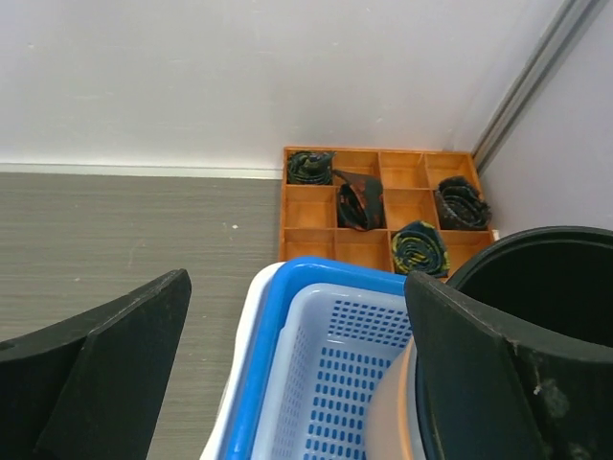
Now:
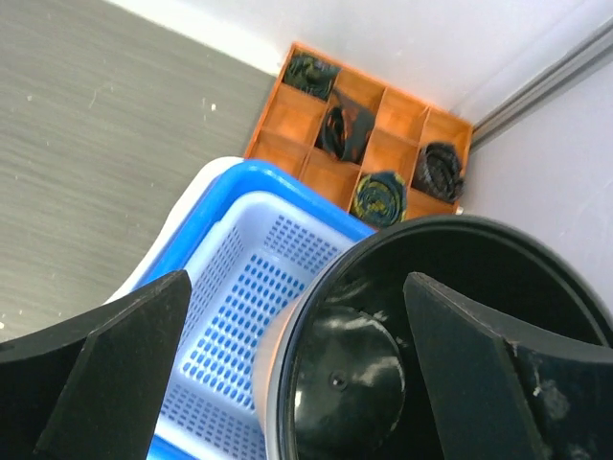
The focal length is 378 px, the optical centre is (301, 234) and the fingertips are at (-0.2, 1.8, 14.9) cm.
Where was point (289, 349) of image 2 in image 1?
[423, 424]
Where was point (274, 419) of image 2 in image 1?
out of view
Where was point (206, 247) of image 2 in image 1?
[281, 356]
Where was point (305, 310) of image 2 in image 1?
[419, 378]
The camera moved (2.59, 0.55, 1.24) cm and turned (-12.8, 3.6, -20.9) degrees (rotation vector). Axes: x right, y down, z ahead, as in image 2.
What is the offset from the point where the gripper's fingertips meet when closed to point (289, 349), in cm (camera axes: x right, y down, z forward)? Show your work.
In image 1: (423, 424)
Lens distortion: small
With the camera's turn undone = (423, 424) rotated by (12.8, -3.6, 20.9) degrees = (335, 350)
Parallax in x = 335 − 289 = 46 px
Pixels from centre = 335 − 301 = 34 px
Depth = (focal length × move right − pixels from centre × move ahead) / parallax = (378 × 2.59 − 34 × 1.24) / 46 = (979.02 − 42.16) / 46 = 936.86 / 46 = 20.4 cm
Right of the camera = (x − centre x) × depth / focal length = (289 − 301) × 20.4 / 378 = -0.6 cm
Down from the camera = (y − centre y) × depth / focal length = (349 − 234) × 20.4 / 378 = 6.2 cm
From the fingertips = (right, down, depth) − fingertips = (-0.6, 6.2, 20.4) − (-0.2, 1.8, 14.9) = (-0.4, 4.4, 5.5) cm
Is that point where the fingertips would close? no
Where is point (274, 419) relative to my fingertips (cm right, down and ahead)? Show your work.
In image 1: out of view, so can't triangulate
Depth ≈ 19.7 cm
Right of the camera = (x − centre x) × depth / focal length = (274 − 301) × 19.7 / 378 = -1.4 cm
Down from the camera = (y − centre y) × depth / focal length = (419 − 234) × 19.7 / 378 = 9.6 cm
From the fingertips = (right, down, depth) − fingertips = (-1.4, 9.6, 19.7) − (-0.2, 1.8, 14.9) = (-1.2, 7.8, 4.8) cm
Is that point where the fingertips would close? no
